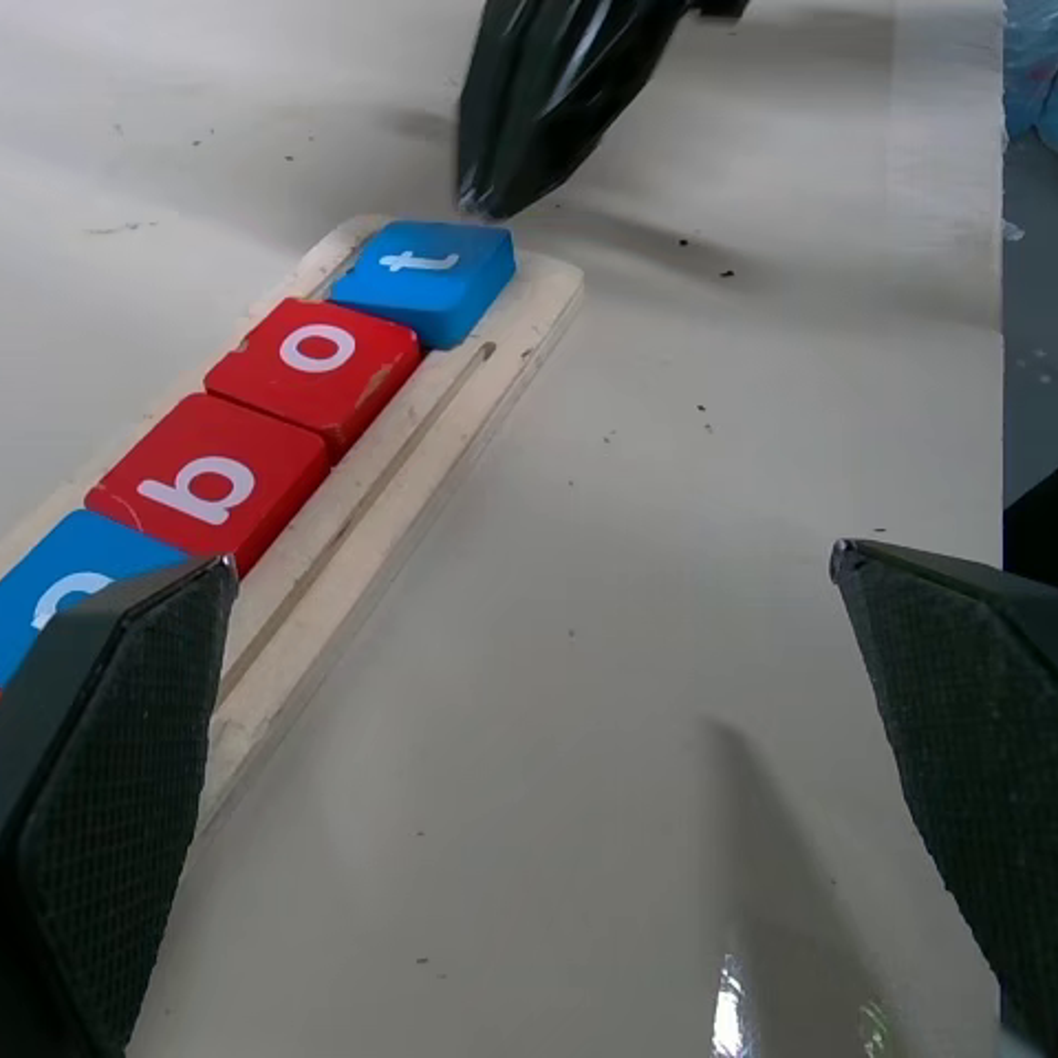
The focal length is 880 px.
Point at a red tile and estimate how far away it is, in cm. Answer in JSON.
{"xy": [219, 479], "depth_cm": 14.3}
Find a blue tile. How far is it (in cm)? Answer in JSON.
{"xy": [87, 552], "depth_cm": 13.2}
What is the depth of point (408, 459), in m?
0.16
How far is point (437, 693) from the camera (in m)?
0.13
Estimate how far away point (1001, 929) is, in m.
0.07
